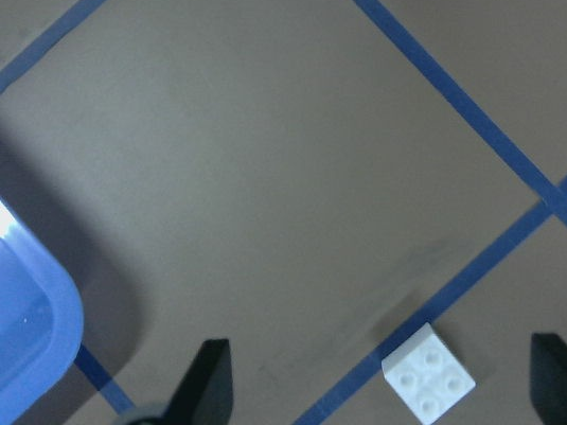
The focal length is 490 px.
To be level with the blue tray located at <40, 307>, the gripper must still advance 9.6 cm.
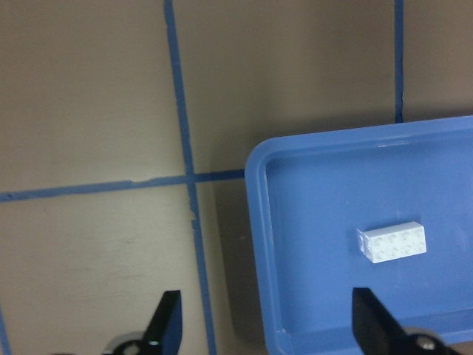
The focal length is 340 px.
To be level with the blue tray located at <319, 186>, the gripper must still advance 23.9 cm.
